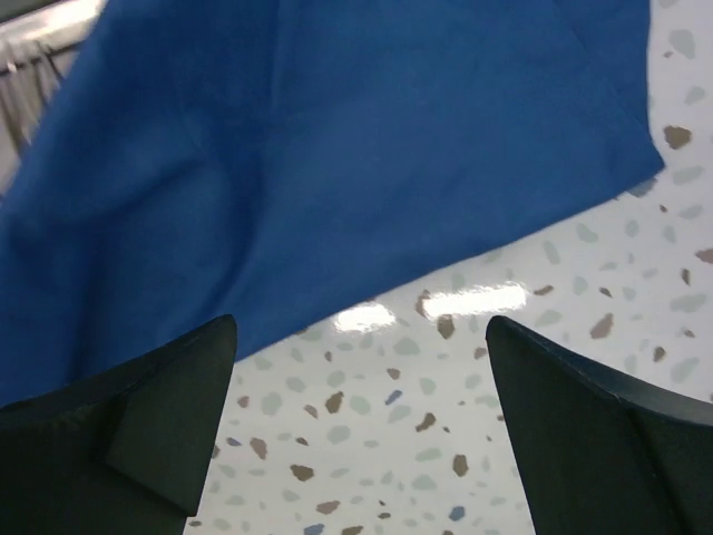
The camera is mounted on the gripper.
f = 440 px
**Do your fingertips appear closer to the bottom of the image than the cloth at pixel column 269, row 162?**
Yes.

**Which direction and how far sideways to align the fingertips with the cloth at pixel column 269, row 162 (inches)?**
Left 2.6 in.

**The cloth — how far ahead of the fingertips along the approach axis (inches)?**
About 6.7 in.

